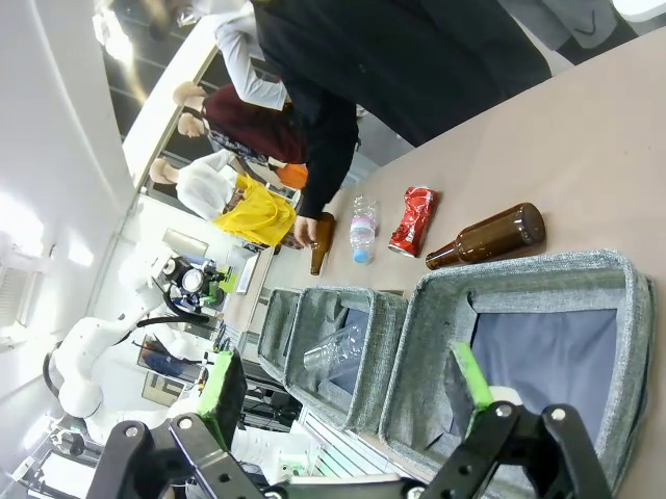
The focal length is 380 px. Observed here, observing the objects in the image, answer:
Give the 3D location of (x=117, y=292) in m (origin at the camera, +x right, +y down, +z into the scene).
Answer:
(-3.327, 0.551, 5.117)

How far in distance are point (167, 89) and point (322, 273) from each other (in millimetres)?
5061

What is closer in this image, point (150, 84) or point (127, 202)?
point (150, 84)

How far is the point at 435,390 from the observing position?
0.457 metres

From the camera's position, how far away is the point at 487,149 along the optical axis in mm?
563

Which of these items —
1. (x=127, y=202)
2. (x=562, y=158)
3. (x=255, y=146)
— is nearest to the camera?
(x=562, y=158)

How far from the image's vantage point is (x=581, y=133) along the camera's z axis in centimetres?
38.8

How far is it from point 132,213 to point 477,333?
622.8cm

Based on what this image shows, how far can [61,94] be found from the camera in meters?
2.138

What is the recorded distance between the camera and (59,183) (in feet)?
8.856

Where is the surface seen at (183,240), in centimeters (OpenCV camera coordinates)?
(-242.1, -26.2, 576.2)

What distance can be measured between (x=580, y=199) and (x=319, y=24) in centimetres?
55.7

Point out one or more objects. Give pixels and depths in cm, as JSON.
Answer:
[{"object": "red can", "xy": [414, 219], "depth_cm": 64.1}]

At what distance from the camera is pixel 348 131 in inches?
36.16

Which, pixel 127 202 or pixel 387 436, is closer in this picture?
pixel 387 436

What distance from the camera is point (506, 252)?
1.428 feet

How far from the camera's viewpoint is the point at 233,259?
17.657ft

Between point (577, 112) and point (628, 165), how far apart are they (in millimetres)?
126
